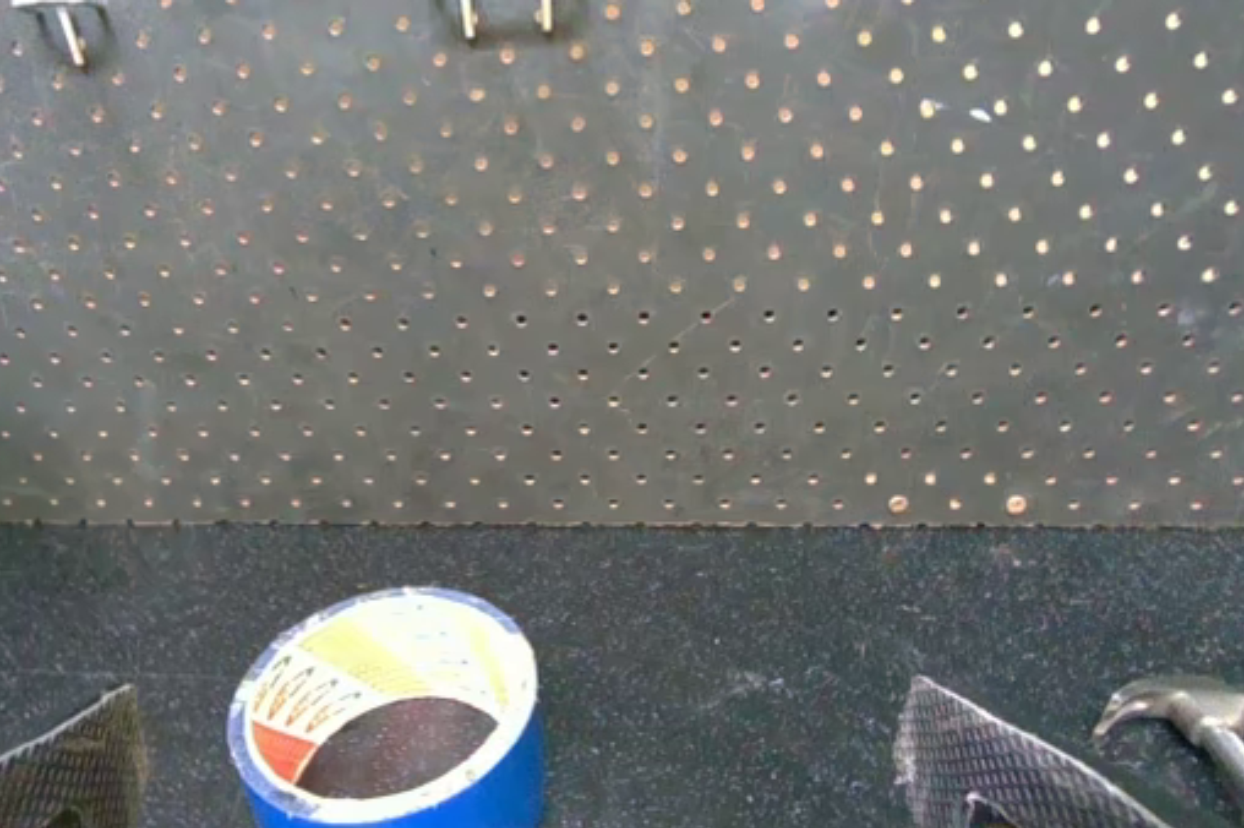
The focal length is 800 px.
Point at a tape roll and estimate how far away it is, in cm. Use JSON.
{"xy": [385, 709], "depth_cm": 29.7}
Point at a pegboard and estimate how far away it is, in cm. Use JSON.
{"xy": [733, 260], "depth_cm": 31.8}
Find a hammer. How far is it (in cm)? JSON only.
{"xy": [1206, 709], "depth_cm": 26.2}
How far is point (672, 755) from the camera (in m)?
0.27
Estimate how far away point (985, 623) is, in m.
0.31
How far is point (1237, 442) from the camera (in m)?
0.33
